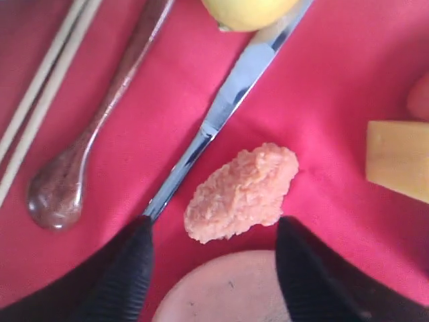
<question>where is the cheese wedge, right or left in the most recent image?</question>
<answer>right</answer>
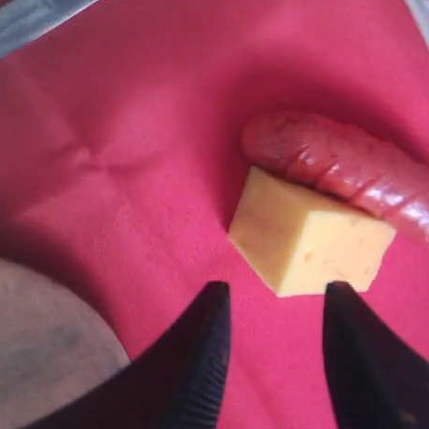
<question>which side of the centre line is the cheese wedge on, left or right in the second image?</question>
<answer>right</answer>
